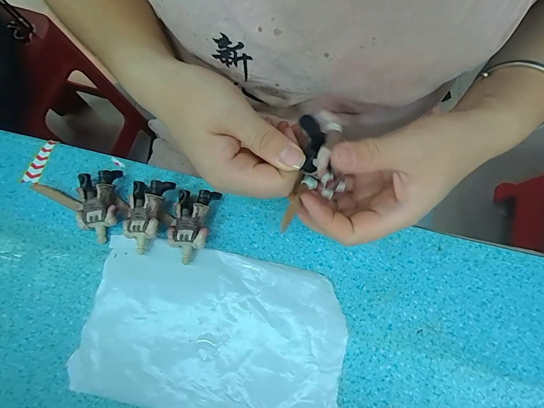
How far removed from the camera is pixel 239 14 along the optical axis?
174mm

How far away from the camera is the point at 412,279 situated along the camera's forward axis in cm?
24.2

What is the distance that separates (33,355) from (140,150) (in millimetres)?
879

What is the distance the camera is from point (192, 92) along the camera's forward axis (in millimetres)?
182

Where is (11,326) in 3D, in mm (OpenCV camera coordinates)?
(-202, 95, 236)

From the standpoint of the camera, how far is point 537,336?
0.227 m

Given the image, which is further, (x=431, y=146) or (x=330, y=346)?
(x=330, y=346)

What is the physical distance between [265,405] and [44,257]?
21.2 cm

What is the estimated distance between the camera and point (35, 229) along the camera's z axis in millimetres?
261

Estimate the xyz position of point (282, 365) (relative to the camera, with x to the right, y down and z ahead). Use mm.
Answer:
(7, 119, 223)

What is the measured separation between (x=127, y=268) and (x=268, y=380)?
0.142 m

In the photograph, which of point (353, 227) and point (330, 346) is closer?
point (353, 227)

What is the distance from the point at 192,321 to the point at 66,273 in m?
0.114

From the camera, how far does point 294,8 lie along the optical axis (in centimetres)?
16.7

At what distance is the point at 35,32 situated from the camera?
0.669 meters

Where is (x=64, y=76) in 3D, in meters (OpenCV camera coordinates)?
(-0.490, -0.303, 0.719)

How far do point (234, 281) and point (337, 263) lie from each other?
8.5 cm

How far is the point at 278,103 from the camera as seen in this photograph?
0.241 m

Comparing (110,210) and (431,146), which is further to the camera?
(110,210)

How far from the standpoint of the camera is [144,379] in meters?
0.220

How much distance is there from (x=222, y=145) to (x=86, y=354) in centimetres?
19.0
